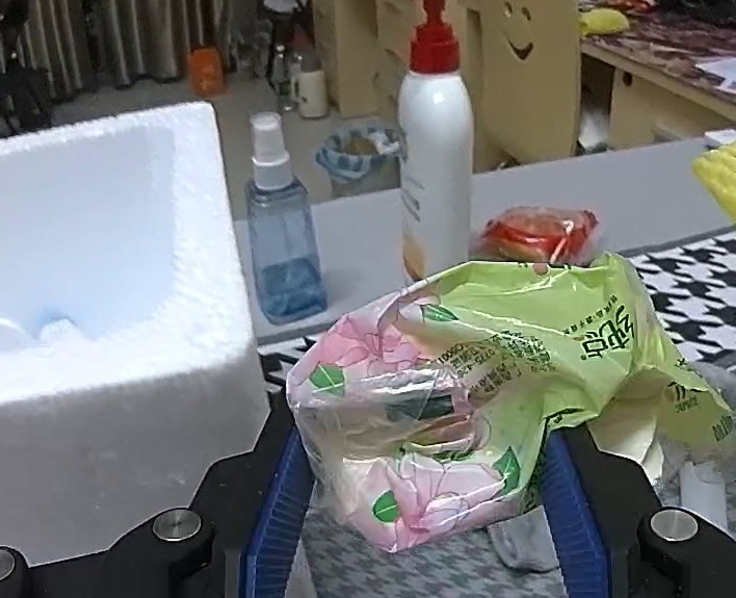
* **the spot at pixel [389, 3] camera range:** 1.90 m.
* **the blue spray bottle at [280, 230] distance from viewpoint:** 0.37 m.
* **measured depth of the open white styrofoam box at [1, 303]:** 0.28 m.
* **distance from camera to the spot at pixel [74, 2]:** 3.10 m.
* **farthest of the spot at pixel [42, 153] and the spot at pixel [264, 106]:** The spot at pixel [264, 106].
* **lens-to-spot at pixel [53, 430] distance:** 0.13 m.
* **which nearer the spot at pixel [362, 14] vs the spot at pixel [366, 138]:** The spot at pixel [366, 138].
